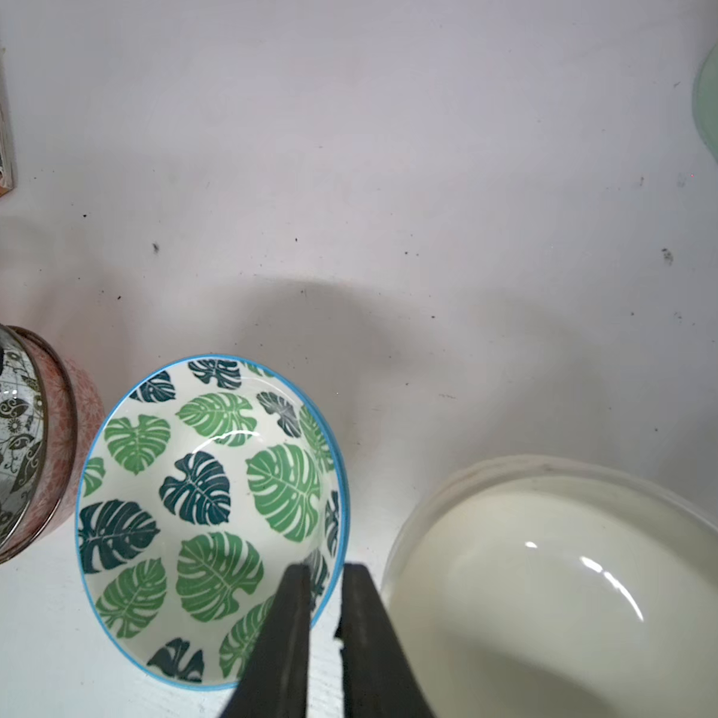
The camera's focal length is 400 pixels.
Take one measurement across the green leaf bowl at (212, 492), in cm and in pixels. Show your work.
True span ≈ 12.5 cm
Edge pixels: (92, 606), (327, 425)
Span in the image = sqrt((327 - 92)^2 + (606 - 425)^2) = 297 px
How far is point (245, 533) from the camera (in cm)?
20.5
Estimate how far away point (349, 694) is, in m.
0.068
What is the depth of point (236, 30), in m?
0.292
